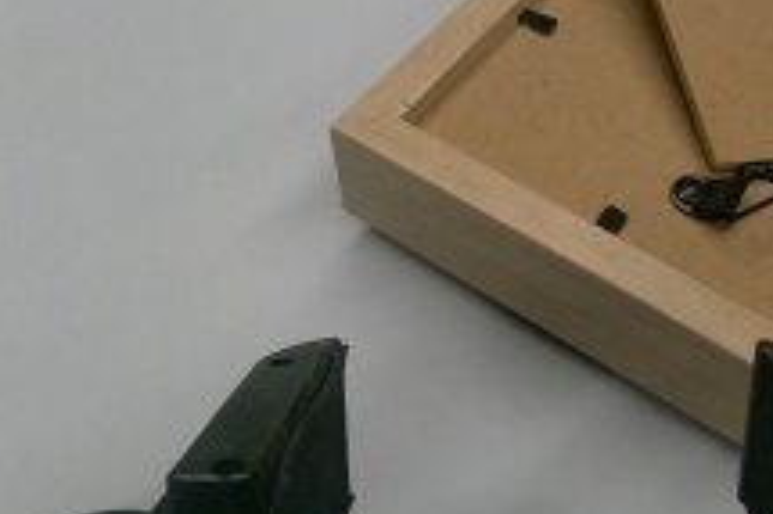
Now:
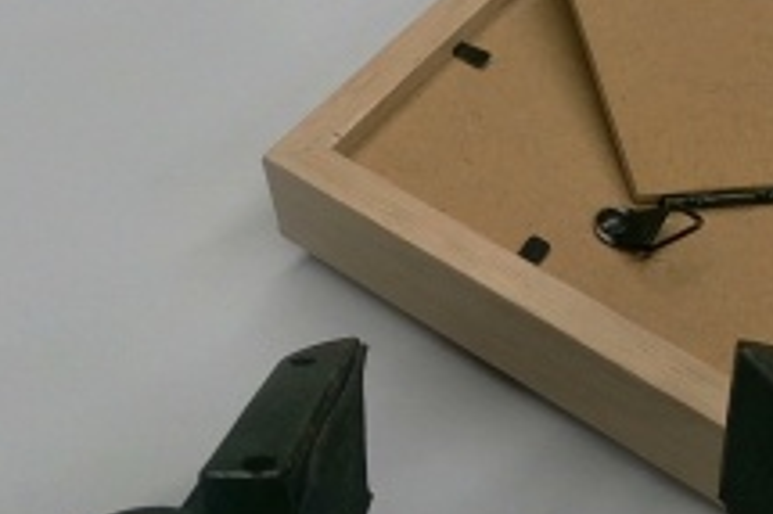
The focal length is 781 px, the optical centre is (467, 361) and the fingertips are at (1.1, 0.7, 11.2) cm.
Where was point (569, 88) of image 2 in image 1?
[640, 55]
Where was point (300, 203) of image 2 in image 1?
[367, 174]
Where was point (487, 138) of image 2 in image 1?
[557, 106]
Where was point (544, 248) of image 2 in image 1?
[622, 218]
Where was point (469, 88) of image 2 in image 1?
[536, 55]
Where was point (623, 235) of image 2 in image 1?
[703, 204]
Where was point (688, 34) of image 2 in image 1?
out of view
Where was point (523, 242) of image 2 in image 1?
[599, 212]
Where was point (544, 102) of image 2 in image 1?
[615, 69]
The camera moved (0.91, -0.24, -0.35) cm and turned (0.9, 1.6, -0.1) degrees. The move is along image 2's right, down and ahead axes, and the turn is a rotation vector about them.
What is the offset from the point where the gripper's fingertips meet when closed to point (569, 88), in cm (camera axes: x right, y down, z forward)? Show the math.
In image 1: (640, 55)
Lens distortion: small
Corrected for the turn = (640, 55) rotated by (-0.9, -1.6, 0.1) degrees = (617, 71)
Shift in x = 617 − 569 = 48 px
Pixels from centre = 617 − 467 = 150 px
Depth = (focal length × move right − pixels from centre × move ahead) ÷ shift = (781 × 0.91 − 150 × (-0.35)) ÷ 48 = (710.71 − (-52.5)) ÷ 48 = 763.21 ÷ 48 = 15.9 cm
Right of the camera = (x − centre x) × depth ÷ focal length = (569 − 467) × 15.9 ÷ 781 = 2.1 cm
Down from the camera = (y − centre y) × depth ÷ focal length = (88 − 361) × 15.9 ÷ 781 = -5.6 cm
From the fingertips = (right, down, depth) − fingertips = (2.1, -5.6, 15.9) − (1.1, 0.7, 11.2) = (1.0, -6.3, 4.7) cm
Between the fingers? no
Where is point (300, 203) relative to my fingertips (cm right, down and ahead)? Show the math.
In image 1: (367, 174)
Lens distortion: small
Corrected for the turn = (367, 174) rotated by (-0.9, -1.6, 0.1) degrees = (345, 186)
Shift in x = 345 − 300 = 45 px
Pixels from centre = 345 − 467 = -122 px
Depth = (focal length × move right − pixels from centre × move ahead) ÷ shift = (781 × 0.91 − (-122) × (-0.35)) ÷ 45 = (710.71 − 42.7) ÷ 45 = 668.01 ÷ 45 = 14.8 cm
Right of the camera = (x − centre x) × depth ÷ focal length = (300 − 467) × 14.8 ÷ 781 = -3.2 cm
Down from the camera = (y − centre y) × depth ÷ focal length = (203 − 361) × 14.8 ÷ 781 = -3.0 cm
From the fingertips = (right, down, depth) − fingertips = (-3.2, -3.0, 14.8) − (1.1, 0.7, 11.2) = (-4.3, -3.7, 3.6) cm
Between the fingers? no
